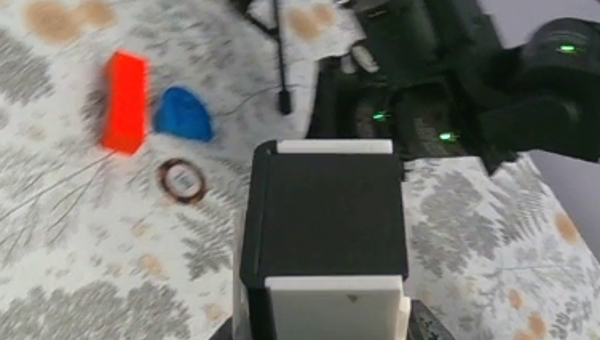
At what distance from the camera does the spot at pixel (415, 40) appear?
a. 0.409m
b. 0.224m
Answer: a.
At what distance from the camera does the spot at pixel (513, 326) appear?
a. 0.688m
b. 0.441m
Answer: a.
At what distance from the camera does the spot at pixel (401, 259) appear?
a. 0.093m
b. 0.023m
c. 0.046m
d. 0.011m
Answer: a.
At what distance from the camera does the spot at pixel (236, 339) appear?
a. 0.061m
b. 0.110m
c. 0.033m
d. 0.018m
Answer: b.
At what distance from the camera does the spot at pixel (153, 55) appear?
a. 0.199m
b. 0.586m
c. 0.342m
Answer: b.
